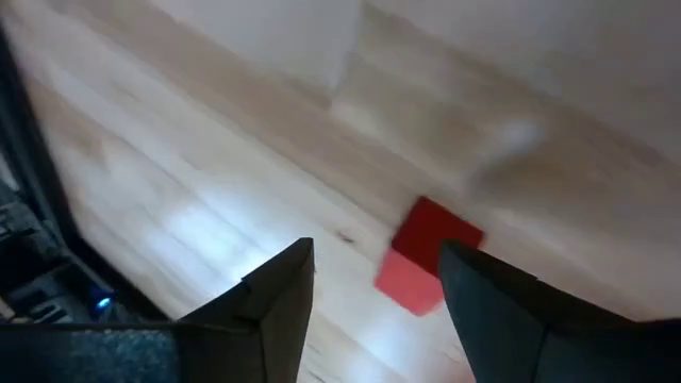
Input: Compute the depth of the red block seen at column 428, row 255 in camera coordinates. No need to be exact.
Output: About 132 millimetres
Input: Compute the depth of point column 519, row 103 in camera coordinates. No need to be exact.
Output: About 102 millimetres
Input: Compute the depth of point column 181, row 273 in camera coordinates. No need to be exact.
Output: About 322 millimetres
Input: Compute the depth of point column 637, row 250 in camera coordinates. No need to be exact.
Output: About 103 millimetres
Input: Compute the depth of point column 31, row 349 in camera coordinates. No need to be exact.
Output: About 36 millimetres
